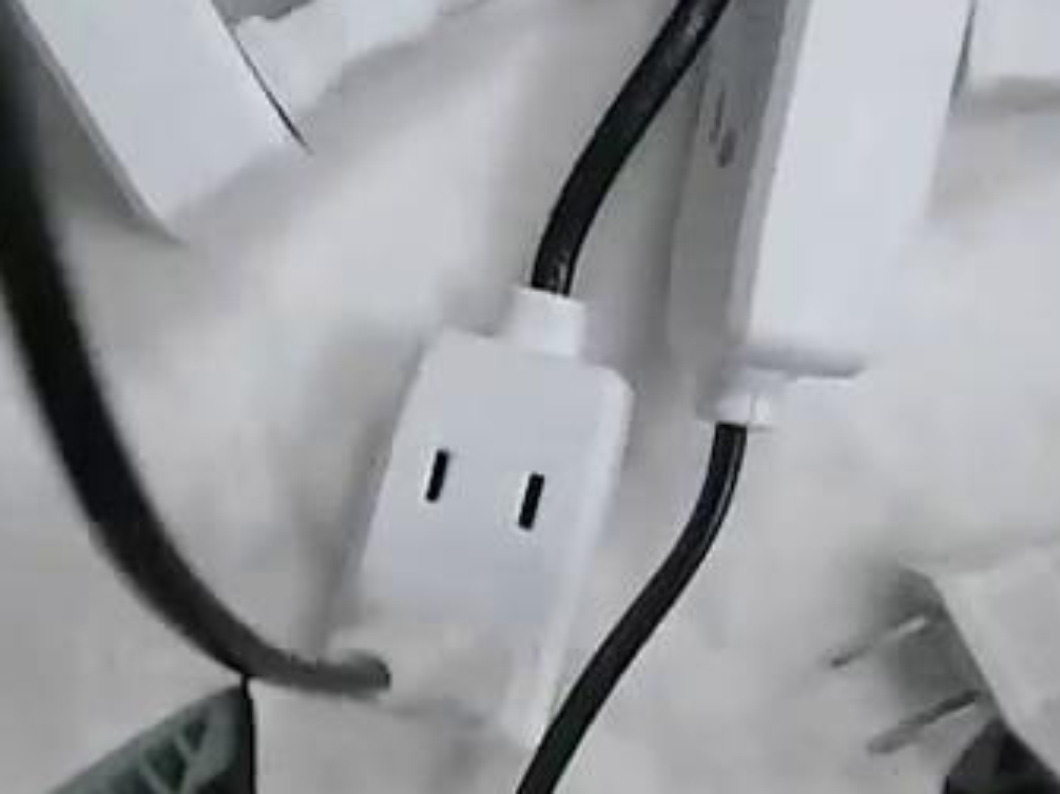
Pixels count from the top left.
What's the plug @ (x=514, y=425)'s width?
2.8 centimetres.

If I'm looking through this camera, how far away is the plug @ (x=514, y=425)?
17.5 centimetres.

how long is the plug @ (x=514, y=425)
5.4 centimetres.

